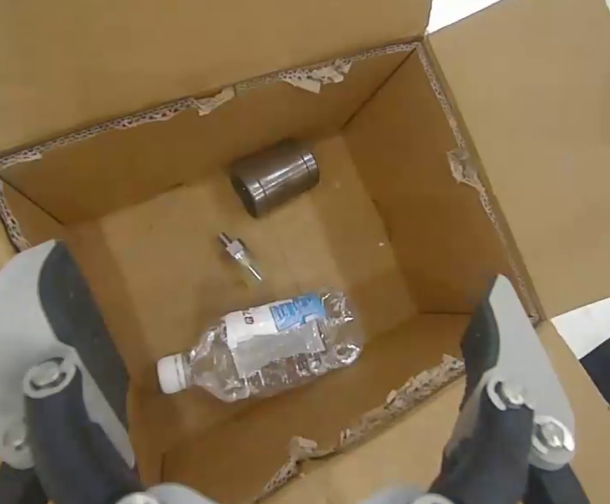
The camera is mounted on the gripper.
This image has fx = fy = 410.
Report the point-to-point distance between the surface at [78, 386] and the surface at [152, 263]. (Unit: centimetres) 31.1
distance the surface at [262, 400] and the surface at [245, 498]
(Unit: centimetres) 14.4
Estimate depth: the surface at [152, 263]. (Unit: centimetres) 37.2
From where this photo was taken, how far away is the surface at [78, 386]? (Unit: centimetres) 7.7
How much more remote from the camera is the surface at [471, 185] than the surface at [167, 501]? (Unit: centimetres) 24.2
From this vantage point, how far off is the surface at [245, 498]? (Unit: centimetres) 23.5
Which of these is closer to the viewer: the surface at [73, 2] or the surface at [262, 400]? surface at [73, 2]
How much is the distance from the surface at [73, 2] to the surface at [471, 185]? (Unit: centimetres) 26.9
